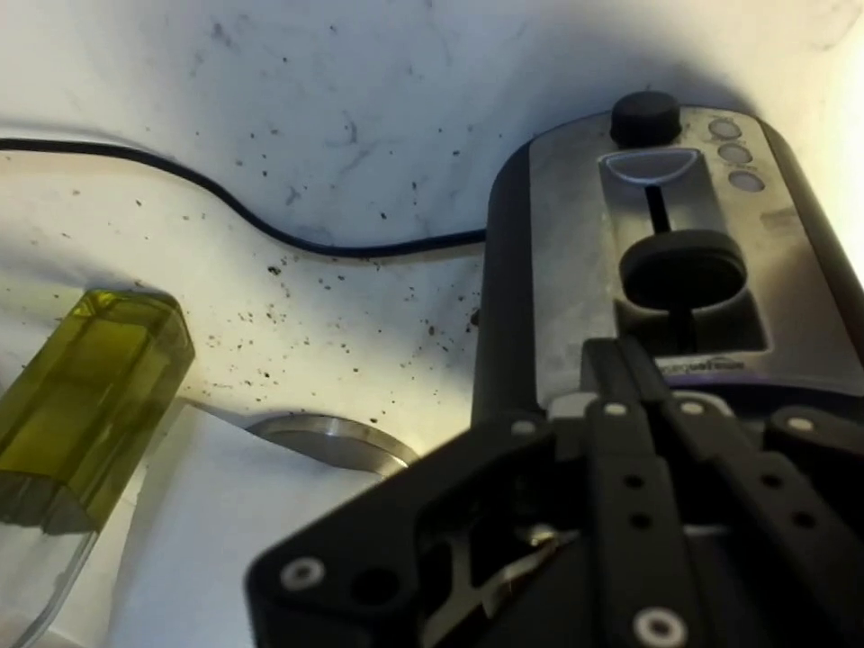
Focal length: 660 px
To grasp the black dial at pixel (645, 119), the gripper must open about 2.7 centimetres.
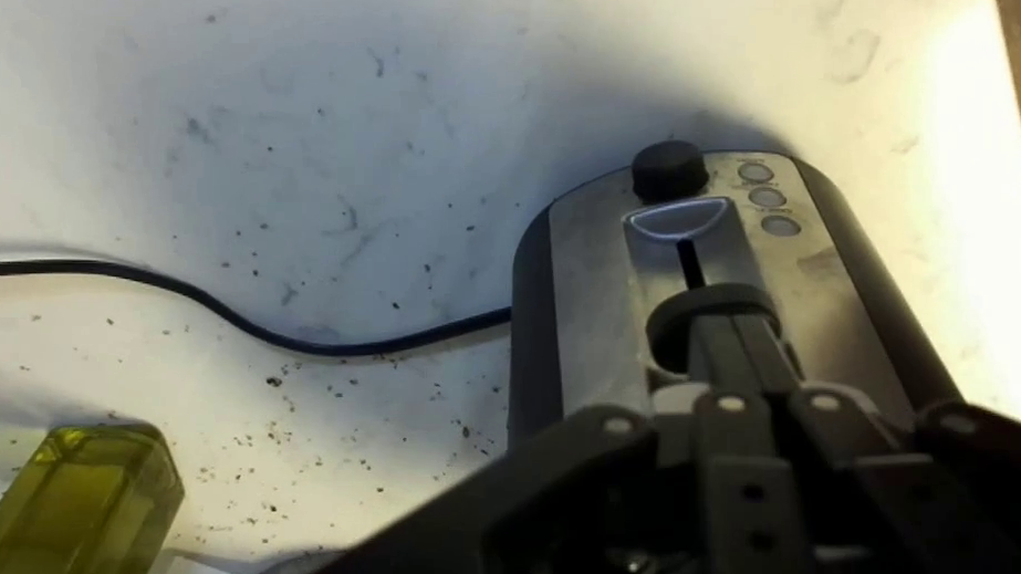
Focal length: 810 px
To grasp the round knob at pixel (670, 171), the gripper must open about 2.8 centimetres.
